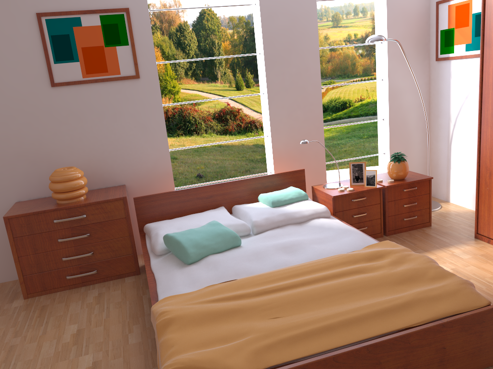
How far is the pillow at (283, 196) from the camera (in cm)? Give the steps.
Endpoints: (259, 201), (304, 191)
Actual size: about 36.0 cm
Apparent size = sqrt((304 - 259)^2 + (201 - 191)^2) = 46 px
Focal length: about 430 px
Distance from the camera = focal length * actual size / apparent size = 430 * 36.0 / 46 = 336.5 cm
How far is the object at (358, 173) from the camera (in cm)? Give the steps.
Endpoints: (357, 162), (357, 185)
Actual size: about 18.9 cm
Apparent size = 185 - 162 = 23 px
Distance from the camera = focal length * actual size / apparent size = 430 * 18.9 / 23 = 353.3 cm
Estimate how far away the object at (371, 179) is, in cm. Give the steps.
Endpoints: (371, 170), (371, 187)
Actual size: about 13.5 cm
Apparent size = 187 - 170 = 17 px
Distance from the camera = focal length * actual size / apparent size = 430 * 13.5 / 17 = 341.5 cm
